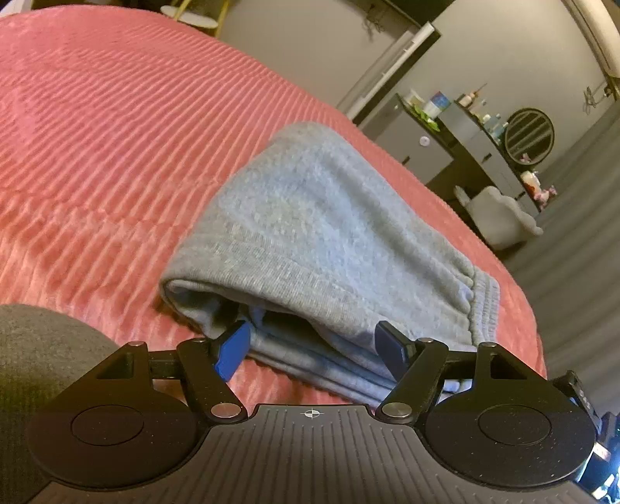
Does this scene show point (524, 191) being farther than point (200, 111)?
Yes

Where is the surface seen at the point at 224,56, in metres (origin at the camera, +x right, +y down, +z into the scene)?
(-0.175, -0.416, 0.479)

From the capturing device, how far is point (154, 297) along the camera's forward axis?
0.554 ft

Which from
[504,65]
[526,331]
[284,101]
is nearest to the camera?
[284,101]

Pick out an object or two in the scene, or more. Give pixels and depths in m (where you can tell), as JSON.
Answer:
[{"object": "gray pants", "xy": [329, 233]}, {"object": "pink bed", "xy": [97, 136], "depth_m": 0.198}]

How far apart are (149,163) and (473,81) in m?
1.888

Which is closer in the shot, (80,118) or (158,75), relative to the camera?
(80,118)

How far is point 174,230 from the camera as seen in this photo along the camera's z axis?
0.207 metres

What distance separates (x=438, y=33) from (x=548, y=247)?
141.2cm

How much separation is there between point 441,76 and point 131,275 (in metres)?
1.875

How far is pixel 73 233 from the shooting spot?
14.8cm

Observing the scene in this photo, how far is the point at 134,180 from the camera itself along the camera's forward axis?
20.6 cm

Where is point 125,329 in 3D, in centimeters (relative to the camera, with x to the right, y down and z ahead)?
(-10.9, 4.3, 14.4)

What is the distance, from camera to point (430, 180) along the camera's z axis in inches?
59.82

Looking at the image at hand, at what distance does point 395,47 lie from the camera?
1354 mm

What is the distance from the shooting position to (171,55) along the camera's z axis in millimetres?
363

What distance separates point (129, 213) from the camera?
187 millimetres

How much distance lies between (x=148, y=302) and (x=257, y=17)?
6.170 feet
